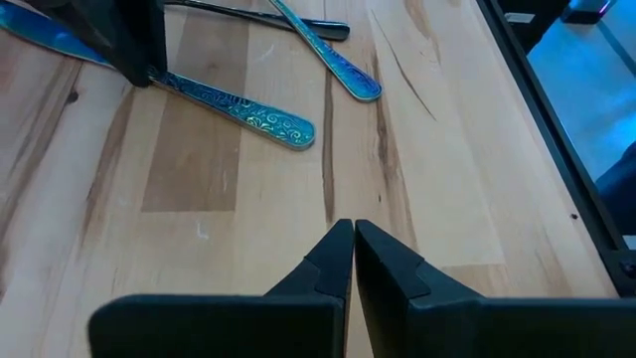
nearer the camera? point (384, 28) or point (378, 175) Point (378, 175)
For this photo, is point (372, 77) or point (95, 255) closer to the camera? Point (95, 255)
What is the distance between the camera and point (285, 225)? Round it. 16 centimeters
